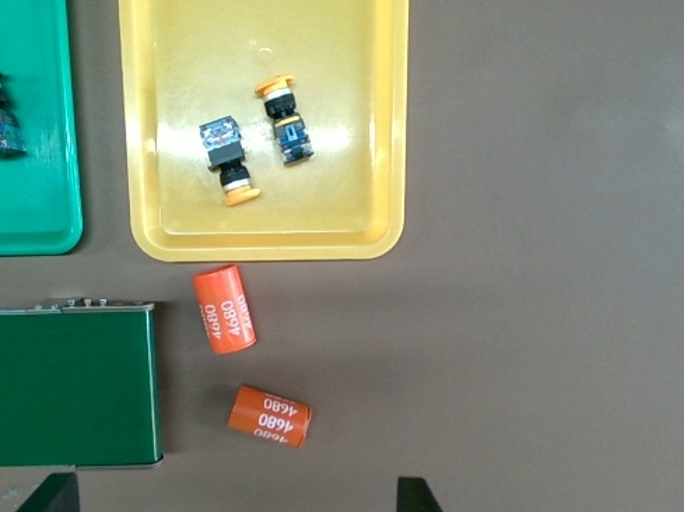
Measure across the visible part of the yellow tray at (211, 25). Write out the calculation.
Actual span ≈ 26.3 cm
Opposite edges: (125, 108), (404, 108)
Span in pixels = 404 − 125 = 279 px
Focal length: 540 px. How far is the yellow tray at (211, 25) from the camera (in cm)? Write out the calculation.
Depth = focal length × actual span ÷ span in pixels = 540 × 26.3 ÷ 279 = 50.9 cm
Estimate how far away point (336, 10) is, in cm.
51.7
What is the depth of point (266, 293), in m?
0.564
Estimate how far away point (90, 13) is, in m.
0.513
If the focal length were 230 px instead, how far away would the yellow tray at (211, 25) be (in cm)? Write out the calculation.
Depth = focal length × actual span ÷ span in pixels = 230 × 26.3 ÷ 279 = 21.7 cm
